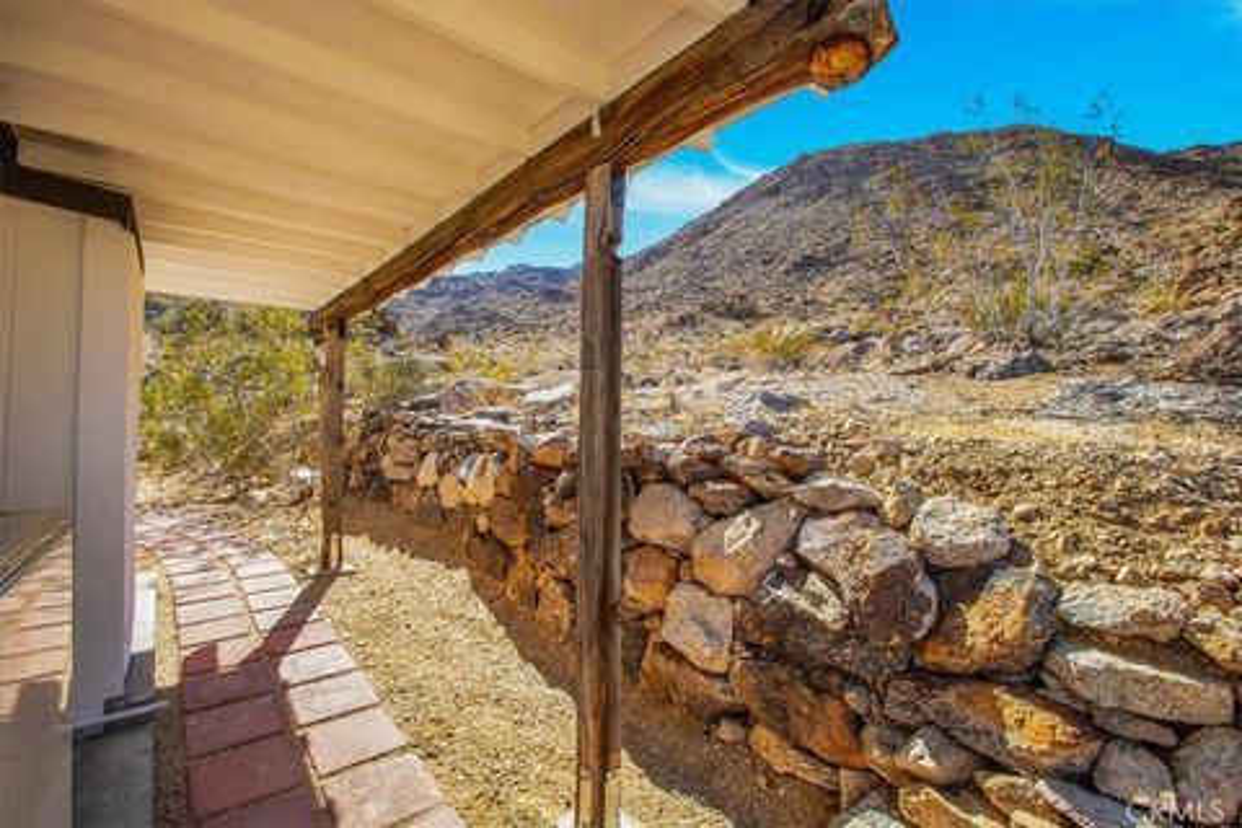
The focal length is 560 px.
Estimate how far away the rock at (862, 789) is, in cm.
199.0
